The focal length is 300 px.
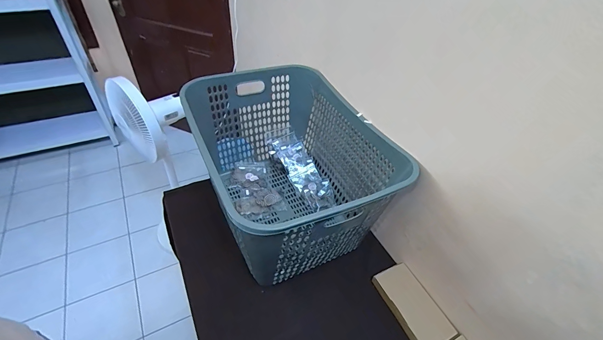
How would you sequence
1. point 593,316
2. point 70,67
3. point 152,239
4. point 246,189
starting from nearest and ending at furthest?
point 593,316
point 246,189
point 152,239
point 70,67

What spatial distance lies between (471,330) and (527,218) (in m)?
0.280

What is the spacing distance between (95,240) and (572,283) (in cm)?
207.3

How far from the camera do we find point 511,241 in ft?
2.163

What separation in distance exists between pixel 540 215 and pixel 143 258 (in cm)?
174.0

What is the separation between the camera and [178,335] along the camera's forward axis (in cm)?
136.2

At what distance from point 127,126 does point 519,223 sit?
1277mm

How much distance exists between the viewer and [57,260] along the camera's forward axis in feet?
5.391

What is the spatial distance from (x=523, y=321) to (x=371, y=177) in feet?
1.469

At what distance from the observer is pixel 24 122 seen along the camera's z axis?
2149mm

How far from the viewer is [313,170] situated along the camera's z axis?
1021 mm

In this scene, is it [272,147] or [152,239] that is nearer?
[272,147]

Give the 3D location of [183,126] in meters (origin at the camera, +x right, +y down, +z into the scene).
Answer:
(-0.860, -0.320, 2.155)

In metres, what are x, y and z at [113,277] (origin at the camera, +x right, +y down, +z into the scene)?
(-0.997, 0.569, 1.561)

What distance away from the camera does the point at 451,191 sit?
73.8 cm

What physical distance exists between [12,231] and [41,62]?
1147 mm

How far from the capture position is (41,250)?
1697 mm

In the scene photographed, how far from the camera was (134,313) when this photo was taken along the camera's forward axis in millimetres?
1444

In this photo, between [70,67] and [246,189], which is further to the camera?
[70,67]

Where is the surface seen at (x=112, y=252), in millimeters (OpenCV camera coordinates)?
(-1085, 470, 1692)

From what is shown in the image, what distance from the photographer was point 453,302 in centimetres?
71.1

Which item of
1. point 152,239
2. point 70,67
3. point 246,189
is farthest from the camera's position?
point 70,67

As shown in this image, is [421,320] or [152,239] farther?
[152,239]
